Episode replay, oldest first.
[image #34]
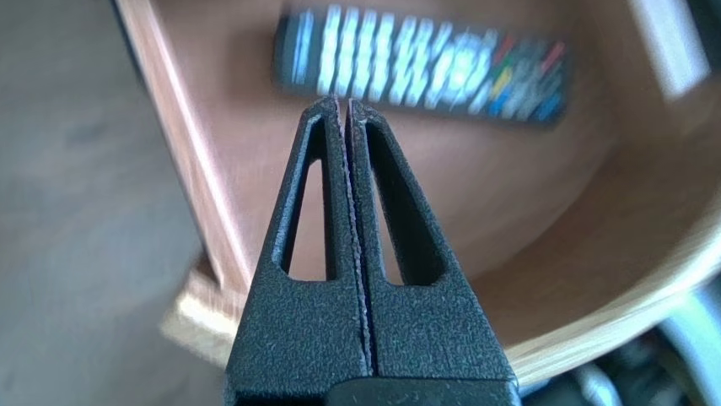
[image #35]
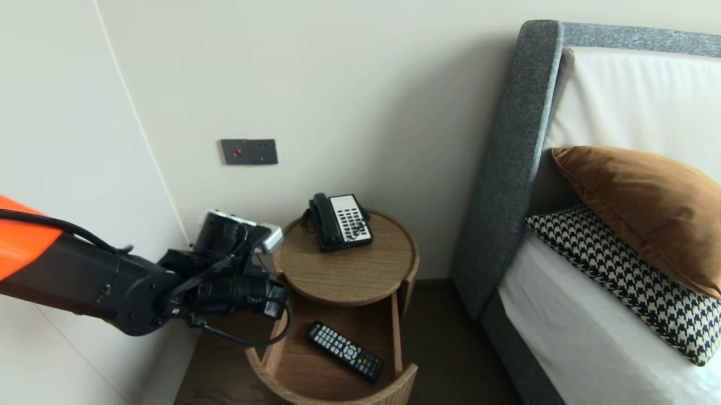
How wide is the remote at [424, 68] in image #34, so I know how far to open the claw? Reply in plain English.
Around 0.056 m, I'd say.
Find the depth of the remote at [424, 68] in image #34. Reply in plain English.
Roughly 0.335 m.
